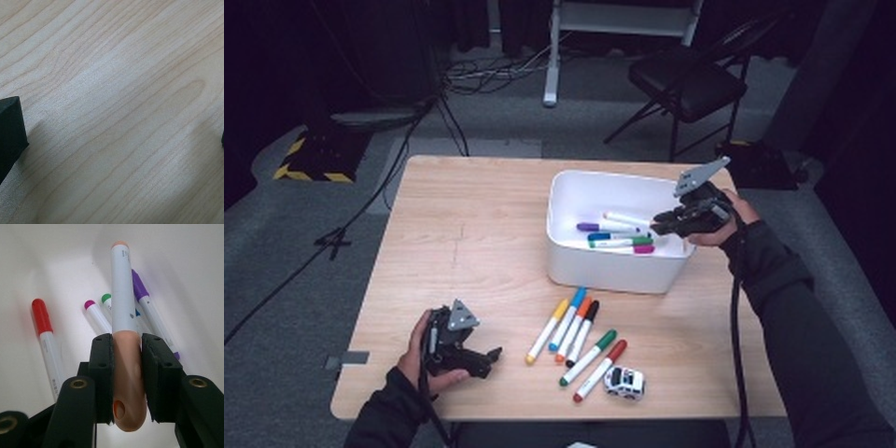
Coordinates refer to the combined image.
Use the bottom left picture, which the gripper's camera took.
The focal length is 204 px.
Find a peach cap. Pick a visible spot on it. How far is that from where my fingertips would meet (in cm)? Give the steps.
Where the fingertips would meet: pixel (125, 347), depth ≈ 11.2 cm
Peach cap: pixel (128, 366), depth ≈ 9.3 cm
Ahead = object depth - fingertip depth = 9.3 - 11.2 = -1.9 cm
Right of the fingertips ≈ 0.0 cm
Down from the fingertips ≈ 0.7 cm
Distance = √(ahead² + right² + down²) = √((-1.9)² + 0.0² + 0.7²) = 2.0 cm
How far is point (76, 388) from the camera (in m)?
0.067
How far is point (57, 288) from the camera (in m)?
0.266
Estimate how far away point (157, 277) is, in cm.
25.3
